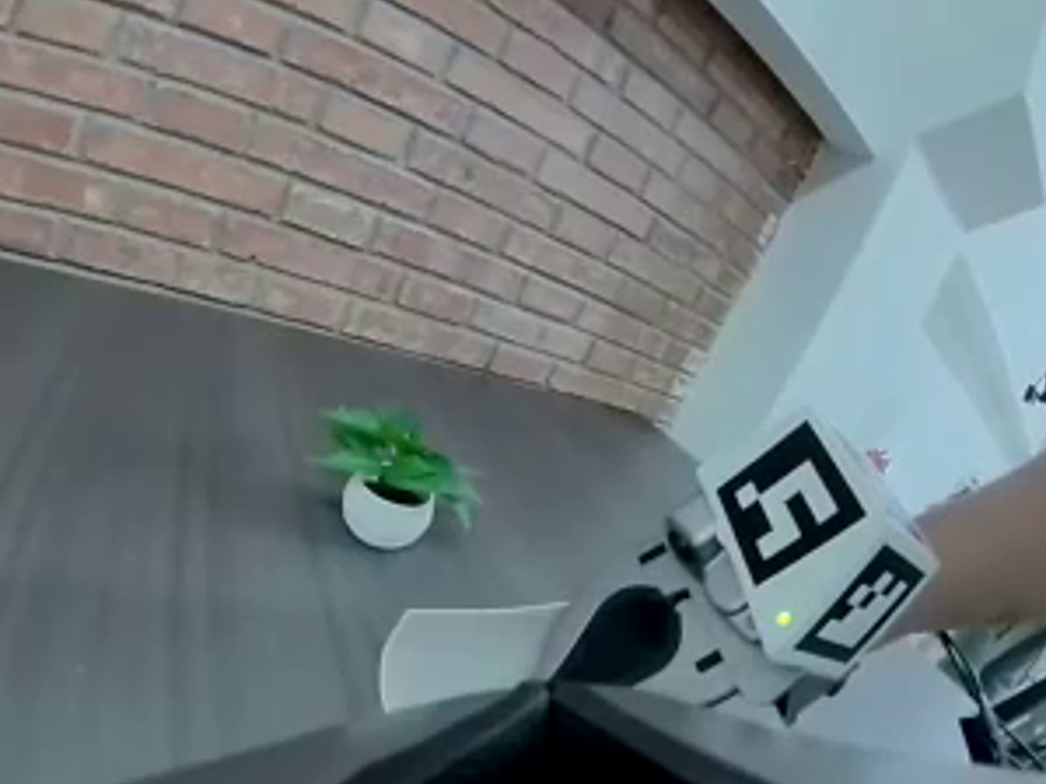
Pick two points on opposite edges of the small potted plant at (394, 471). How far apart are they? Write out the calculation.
Real size: about 9.1 cm
Endpoints: (370, 410), (419, 533)
Size in the image = sqrt((419 - 370)^2 + (533 - 410)^2) = 132 px
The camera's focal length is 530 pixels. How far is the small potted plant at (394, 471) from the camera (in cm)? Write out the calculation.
Distance = focal length * real size / size in the image = 530 * 9.1 / 132 = 36.5 cm
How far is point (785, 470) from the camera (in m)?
0.196
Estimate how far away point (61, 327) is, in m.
0.395
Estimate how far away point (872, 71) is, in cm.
72.9
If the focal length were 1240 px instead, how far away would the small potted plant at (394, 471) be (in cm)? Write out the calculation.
Distance = focal length * real size / size in the image = 1240 * 9.1 / 132 = 85.5 cm
